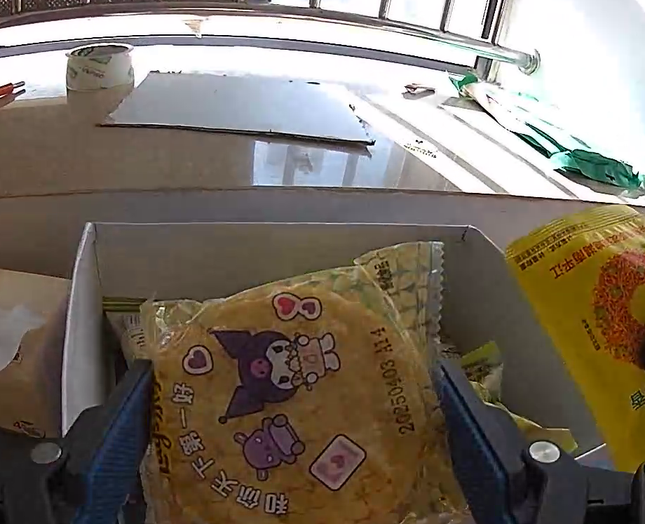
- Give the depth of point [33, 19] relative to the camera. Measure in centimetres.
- About 49.5 centimetres.
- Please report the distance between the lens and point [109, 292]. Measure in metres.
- About 0.277 metres.
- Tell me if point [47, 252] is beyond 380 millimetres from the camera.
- No.
